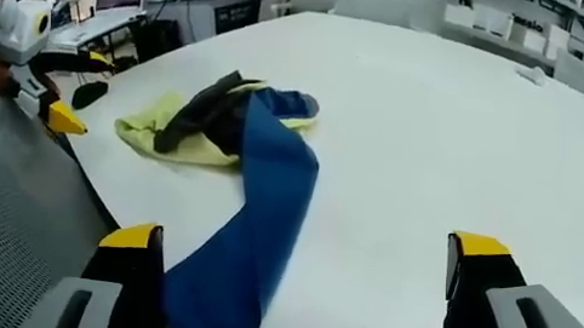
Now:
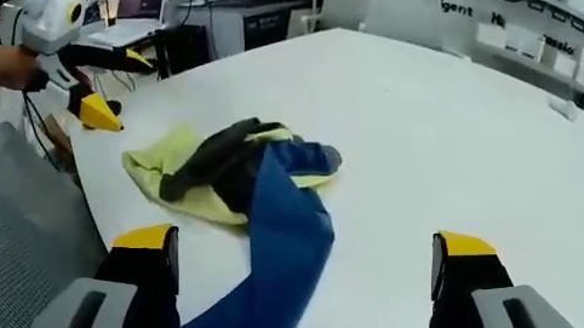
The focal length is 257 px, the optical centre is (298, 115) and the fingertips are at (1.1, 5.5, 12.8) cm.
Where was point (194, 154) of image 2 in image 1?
[184, 107]
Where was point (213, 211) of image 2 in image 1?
[206, 154]
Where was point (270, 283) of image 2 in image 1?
[265, 211]
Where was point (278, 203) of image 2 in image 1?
[266, 138]
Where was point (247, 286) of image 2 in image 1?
[242, 216]
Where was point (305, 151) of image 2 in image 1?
[286, 98]
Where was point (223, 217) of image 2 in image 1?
[216, 159]
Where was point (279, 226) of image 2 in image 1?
[268, 160]
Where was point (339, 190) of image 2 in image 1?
[320, 133]
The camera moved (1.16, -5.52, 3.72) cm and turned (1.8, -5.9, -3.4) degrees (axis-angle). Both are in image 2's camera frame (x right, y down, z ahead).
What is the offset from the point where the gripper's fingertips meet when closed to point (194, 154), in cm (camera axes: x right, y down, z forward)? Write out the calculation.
In image 1: (184, 107)
Lens distortion: too large to triangulate
Depth ≈ 28.2 cm
Right of the camera ≈ -12.2 cm
Down from the camera ≈ 4.6 cm
From the fingertips = (right, down, depth) − fingertips = (-12.2, 4.6, 28.2) − (1.1, 5.5, 12.8) = (-13.3, -0.9, 15.4) cm
Between the fingers? no
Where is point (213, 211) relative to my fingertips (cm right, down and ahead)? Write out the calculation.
In image 1: (206, 154)
Lens distortion: too large to triangulate
Depth ≈ 25.5 cm
Right of the camera ≈ -9.2 cm
Down from the camera ≈ 10.5 cm
From the fingertips = (right, down, depth) − fingertips = (-9.2, 10.5, 25.5) − (1.1, 5.5, 12.8) = (-10.3, 5.0, 12.7) cm
Between the fingers? no
